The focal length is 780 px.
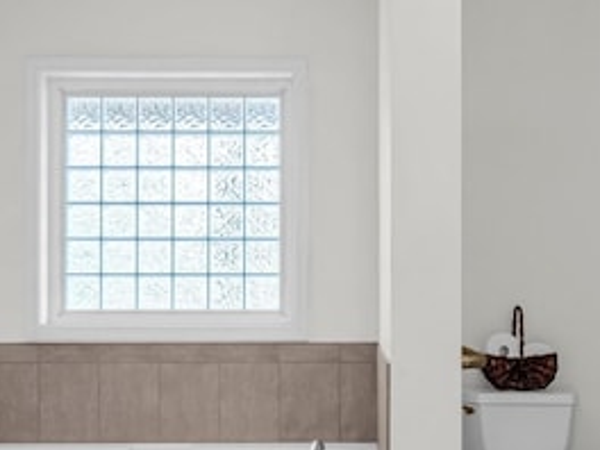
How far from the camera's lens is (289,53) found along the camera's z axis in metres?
3.27

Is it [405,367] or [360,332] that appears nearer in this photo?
[405,367]

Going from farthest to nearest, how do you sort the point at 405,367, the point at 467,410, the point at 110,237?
the point at 110,237
the point at 467,410
the point at 405,367

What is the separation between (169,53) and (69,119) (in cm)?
51

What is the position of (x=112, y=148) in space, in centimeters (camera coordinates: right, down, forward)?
(-78, -31, 342)

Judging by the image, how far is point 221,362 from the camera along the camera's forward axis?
3.15 meters

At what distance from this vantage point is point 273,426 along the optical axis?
310 centimetres

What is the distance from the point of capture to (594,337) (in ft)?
10.1

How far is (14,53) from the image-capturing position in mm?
3378

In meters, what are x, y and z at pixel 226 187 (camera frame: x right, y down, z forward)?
(-0.30, -0.15, 3.36)

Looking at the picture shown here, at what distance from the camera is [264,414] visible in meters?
3.11

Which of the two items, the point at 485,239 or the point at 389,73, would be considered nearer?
the point at 389,73

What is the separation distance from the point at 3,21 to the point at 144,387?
62.7 inches

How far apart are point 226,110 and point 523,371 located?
1625 mm

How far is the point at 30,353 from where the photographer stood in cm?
323

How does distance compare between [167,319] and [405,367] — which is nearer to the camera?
[405,367]

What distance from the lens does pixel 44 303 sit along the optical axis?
3278mm

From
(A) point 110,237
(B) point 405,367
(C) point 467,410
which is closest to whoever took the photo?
(B) point 405,367

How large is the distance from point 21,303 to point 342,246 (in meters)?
1.32

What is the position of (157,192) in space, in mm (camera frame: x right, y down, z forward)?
(-590, -127, 3397)

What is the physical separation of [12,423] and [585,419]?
232cm

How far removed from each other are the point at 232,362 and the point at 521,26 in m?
1.80

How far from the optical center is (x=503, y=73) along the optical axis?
3203 millimetres
